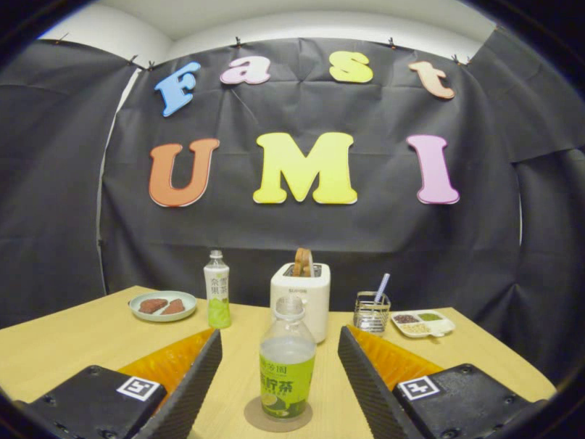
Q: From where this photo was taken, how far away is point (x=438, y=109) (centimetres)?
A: 70.8cm.
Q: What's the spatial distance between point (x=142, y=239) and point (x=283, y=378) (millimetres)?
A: 870mm.
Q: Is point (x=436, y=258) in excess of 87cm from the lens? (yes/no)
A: No.
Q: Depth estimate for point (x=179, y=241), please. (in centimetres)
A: 79.0cm.
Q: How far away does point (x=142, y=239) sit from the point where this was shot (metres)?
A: 0.806m.
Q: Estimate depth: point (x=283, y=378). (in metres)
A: 0.186m.
